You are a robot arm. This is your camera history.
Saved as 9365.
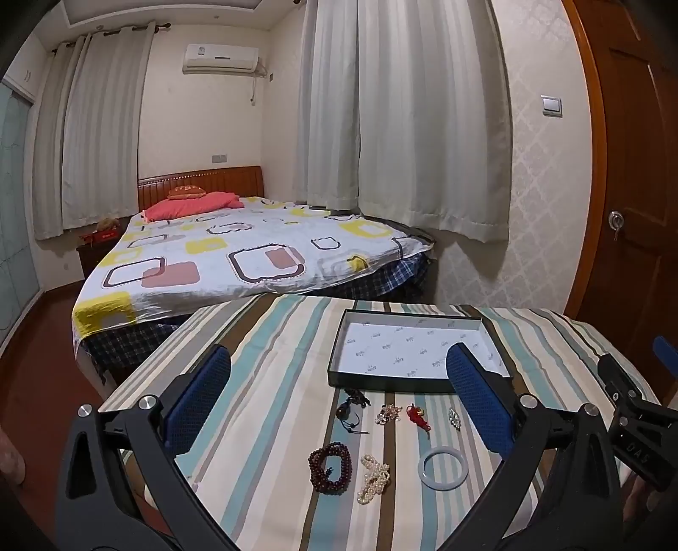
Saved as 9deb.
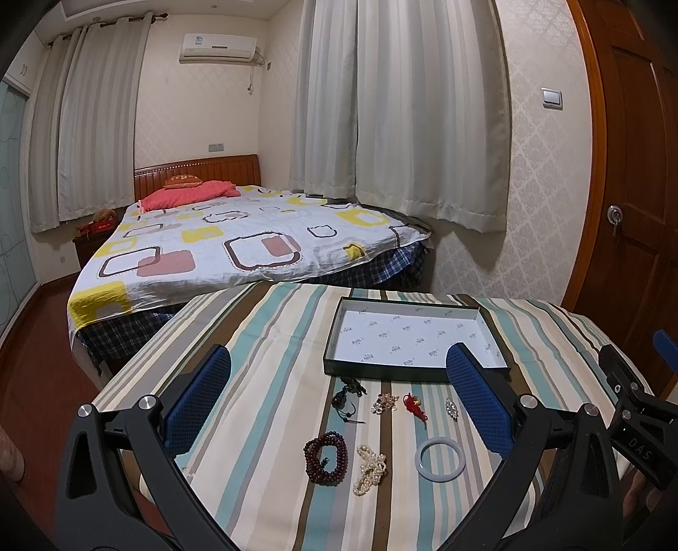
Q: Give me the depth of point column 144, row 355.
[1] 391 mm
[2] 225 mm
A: 1
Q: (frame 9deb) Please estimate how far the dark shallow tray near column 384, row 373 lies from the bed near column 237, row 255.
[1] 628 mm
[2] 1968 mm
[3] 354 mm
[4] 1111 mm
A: 1
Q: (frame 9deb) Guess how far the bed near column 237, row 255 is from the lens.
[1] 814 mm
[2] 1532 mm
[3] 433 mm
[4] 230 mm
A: 1
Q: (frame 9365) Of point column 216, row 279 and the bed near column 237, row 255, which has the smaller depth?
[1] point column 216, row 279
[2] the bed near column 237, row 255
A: 1
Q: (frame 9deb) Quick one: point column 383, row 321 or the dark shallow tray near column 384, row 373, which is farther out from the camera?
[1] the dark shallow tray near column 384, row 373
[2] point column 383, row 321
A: 2
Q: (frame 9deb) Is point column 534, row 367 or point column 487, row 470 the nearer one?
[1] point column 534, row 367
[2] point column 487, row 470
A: 2
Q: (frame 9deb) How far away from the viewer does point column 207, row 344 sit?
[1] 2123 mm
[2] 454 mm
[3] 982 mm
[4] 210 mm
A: 2
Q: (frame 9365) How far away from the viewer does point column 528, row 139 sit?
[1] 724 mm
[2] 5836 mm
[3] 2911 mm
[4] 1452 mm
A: 1
